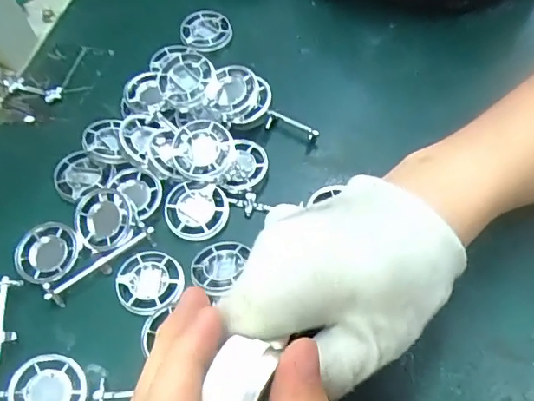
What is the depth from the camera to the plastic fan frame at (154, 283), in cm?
29.4
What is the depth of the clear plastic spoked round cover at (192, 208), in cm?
31.1
